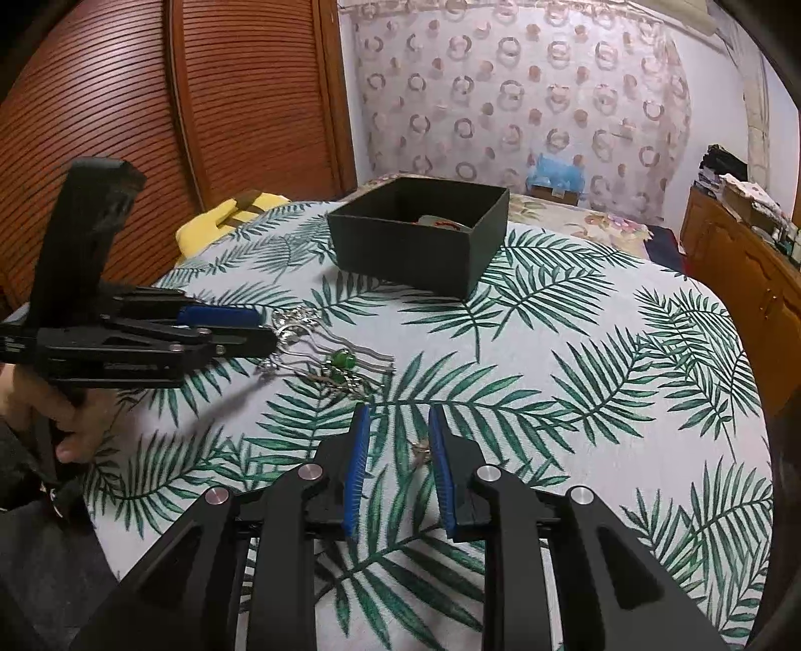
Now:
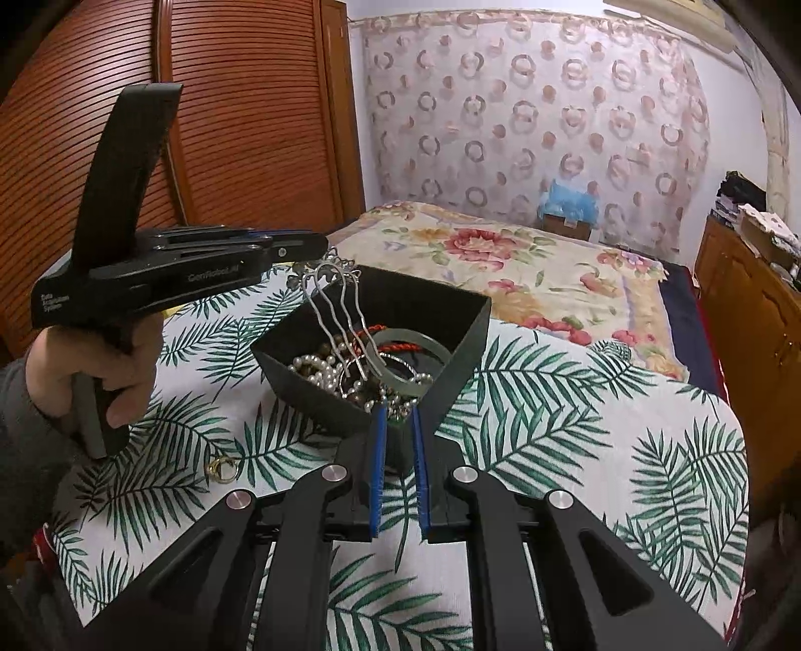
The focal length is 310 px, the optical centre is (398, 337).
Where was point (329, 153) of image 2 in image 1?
[328, 129]
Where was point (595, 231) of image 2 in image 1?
[582, 201]
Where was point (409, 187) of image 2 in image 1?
[399, 164]
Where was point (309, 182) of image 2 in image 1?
[309, 155]
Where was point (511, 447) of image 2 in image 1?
[541, 285]
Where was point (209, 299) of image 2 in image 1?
[245, 230]
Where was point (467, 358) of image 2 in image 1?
[497, 224]
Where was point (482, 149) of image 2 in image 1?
[471, 126]
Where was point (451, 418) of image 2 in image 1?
[489, 270]
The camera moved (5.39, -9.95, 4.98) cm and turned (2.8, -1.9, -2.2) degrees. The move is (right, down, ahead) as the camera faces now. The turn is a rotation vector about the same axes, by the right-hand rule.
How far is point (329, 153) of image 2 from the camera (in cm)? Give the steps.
In image 1: (328, 129)
Lens distortion: too large to triangulate
Depth ≈ 114.4 cm
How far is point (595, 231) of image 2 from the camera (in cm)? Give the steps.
In image 1: (582, 201)
Lens distortion: too large to triangulate
Depth ≈ 154.6 cm
